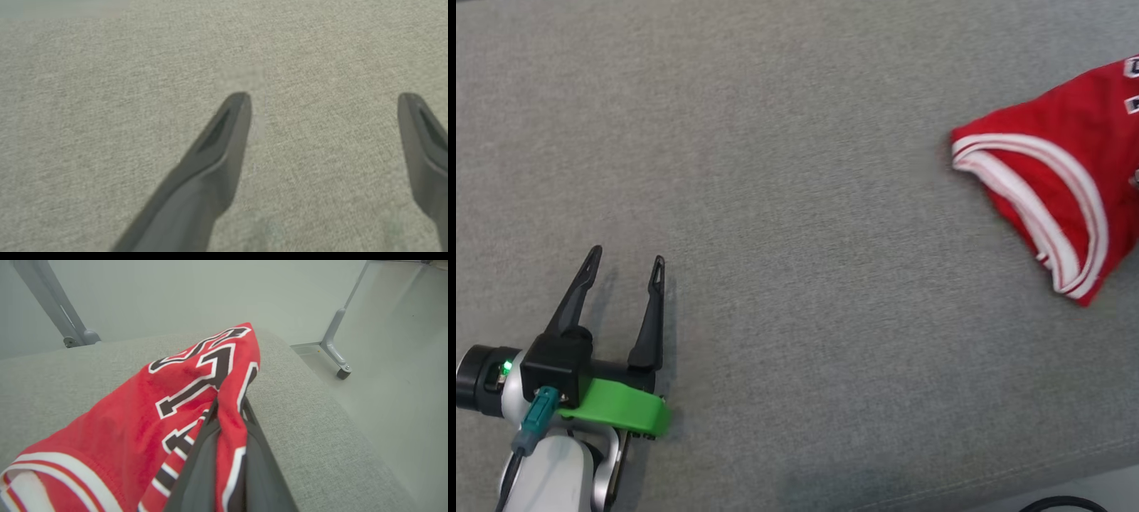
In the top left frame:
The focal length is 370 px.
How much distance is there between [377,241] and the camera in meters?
0.129

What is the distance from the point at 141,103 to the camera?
19.6 cm

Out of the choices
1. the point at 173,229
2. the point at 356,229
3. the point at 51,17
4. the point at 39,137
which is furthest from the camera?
the point at 51,17

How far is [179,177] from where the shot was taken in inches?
3.31

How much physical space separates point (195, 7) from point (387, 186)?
18.0 centimetres

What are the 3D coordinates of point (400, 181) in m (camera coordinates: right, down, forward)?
(0.071, 0.024, 0.142)

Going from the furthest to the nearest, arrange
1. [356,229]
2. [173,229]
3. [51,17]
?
[51,17] > [356,229] > [173,229]

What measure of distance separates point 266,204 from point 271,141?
0.030 meters

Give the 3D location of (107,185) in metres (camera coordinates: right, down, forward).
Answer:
(-0.045, 0.023, 0.165)

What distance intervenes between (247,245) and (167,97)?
0.090 m

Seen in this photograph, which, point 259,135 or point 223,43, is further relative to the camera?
point 223,43

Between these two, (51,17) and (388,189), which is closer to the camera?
(388,189)

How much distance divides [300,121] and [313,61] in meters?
0.045

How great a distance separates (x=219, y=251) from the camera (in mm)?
138

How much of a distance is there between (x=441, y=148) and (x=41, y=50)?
9.20 inches

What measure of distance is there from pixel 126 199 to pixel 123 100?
59mm

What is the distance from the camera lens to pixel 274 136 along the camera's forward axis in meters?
0.168

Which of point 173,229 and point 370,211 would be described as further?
point 370,211

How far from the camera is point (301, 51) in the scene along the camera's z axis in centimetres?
20.7

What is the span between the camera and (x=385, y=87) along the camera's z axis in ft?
0.580

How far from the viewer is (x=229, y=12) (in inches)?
9.78

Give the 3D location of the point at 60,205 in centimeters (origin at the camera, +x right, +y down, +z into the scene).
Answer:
(-6.1, 3.0, 16.2)

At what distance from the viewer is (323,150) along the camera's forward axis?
0.158m
